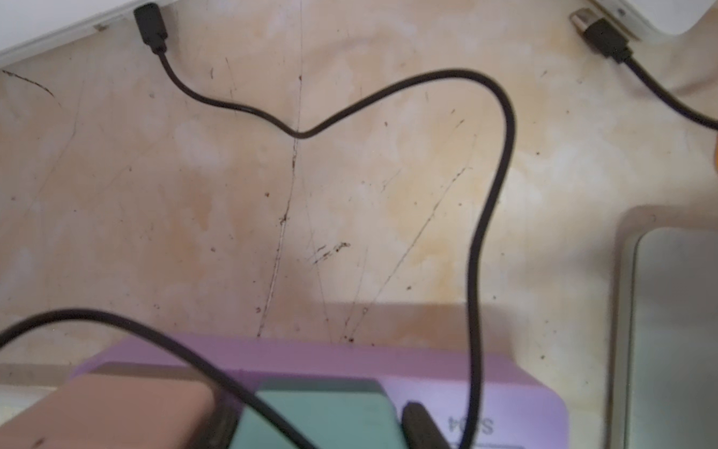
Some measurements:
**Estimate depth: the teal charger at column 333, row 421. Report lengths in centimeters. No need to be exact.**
9 centimeters

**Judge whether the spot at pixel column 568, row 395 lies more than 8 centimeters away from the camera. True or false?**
true

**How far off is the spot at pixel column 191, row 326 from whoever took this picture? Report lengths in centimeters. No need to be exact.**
14 centimeters

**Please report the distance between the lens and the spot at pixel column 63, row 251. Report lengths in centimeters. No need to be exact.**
13 centimeters

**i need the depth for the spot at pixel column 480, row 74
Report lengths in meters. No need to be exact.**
0.15 meters

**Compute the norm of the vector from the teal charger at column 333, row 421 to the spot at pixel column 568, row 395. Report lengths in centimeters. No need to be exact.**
11 centimeters

